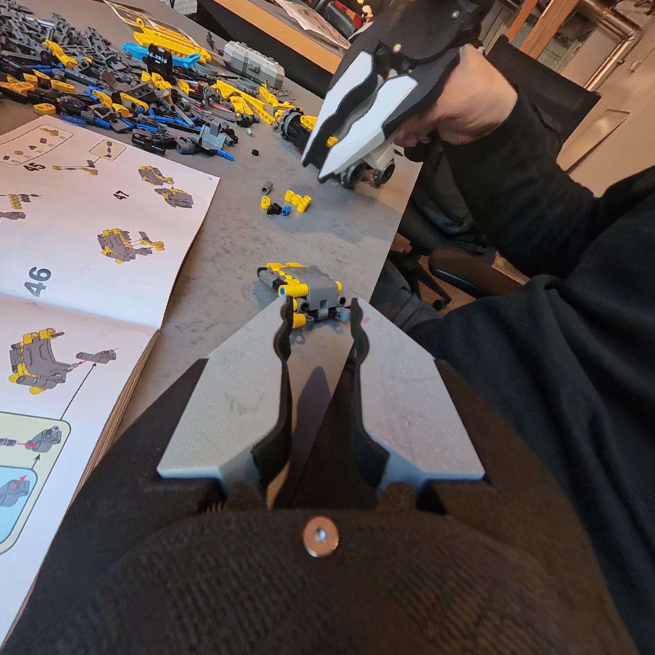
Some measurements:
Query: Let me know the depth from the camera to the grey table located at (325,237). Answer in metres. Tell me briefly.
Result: Approximately 0.276 m.
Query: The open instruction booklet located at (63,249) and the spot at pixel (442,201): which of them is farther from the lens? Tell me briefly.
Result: Probably the spot at pixel (442,201).
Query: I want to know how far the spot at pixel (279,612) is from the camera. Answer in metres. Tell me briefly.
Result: It's 0.042 m away.
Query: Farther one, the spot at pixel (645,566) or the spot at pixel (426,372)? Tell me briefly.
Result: It's the spot at pixel (645,566).
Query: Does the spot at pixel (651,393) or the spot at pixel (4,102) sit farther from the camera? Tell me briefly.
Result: My answer is the spot at pixel (4,102).
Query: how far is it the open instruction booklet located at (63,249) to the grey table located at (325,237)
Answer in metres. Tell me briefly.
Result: That's roughly 0.189 m.
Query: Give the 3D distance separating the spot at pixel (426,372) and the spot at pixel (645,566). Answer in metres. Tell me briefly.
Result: That's roughly 0.132 m.
